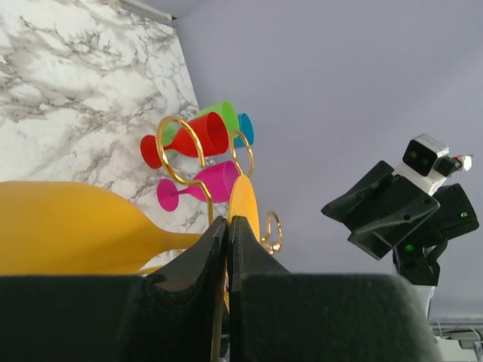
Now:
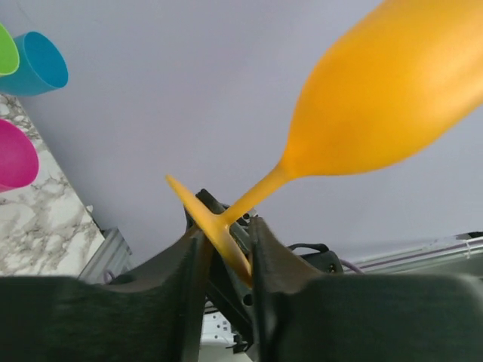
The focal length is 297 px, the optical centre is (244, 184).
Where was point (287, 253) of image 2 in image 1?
on the gripper
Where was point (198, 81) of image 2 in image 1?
[335, 146]
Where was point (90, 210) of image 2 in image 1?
hidden
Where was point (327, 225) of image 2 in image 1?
hidden
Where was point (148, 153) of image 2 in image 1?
[288, 194]
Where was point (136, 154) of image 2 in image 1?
[279, 194]
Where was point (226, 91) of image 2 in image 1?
[355, 154]
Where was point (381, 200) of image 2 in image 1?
out of view
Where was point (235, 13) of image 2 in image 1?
[369, 101]
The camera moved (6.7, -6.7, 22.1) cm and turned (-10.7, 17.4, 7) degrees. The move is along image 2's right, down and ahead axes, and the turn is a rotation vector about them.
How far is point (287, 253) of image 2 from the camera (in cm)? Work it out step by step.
Same point in image 1: it moves with the camera, so can't triangulate
Depth ≈ 9.3 cm
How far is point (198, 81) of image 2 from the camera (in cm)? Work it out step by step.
Same point in image 1: (335, 146)
Lens distortion: small
With the camera's turn undone = (335, 146) rotated by (10.7, -17.4, -7) degrees = (235, 85)
Parallax in x = 235 - 198 = 37 px
Pixels from centre = 235 - 244 = -9 px
Depth = (focal length × move right - pixels from centre × move ahead) / parallax = (297 × 6.7 - (-9) × 22.1) / 37 = (1989.9 - (-198.9)) / 37 = 2188.8 / 37 = 59.2 cm
